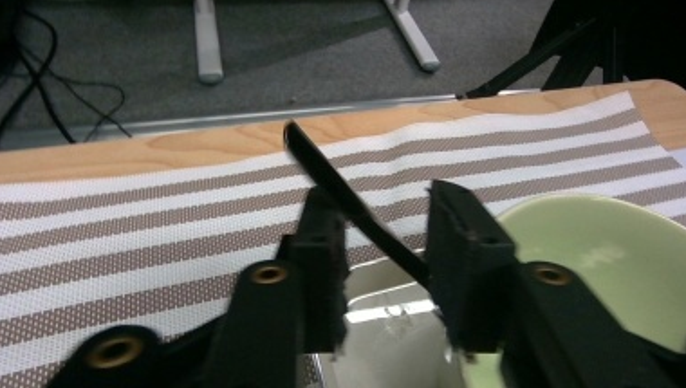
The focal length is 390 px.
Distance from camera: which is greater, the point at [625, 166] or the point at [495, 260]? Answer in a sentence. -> The point at [625, 166] is the farther one.
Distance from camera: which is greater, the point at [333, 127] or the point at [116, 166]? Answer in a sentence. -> The point at [333, 127] is the farther one.
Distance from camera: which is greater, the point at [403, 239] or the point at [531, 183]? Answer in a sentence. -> The point at [531, 183] is the farther one.
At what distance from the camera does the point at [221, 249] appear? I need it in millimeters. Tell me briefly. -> Close to 191 millimeters.
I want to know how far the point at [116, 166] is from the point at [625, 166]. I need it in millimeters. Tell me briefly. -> Around 326 millimeters, point to point.
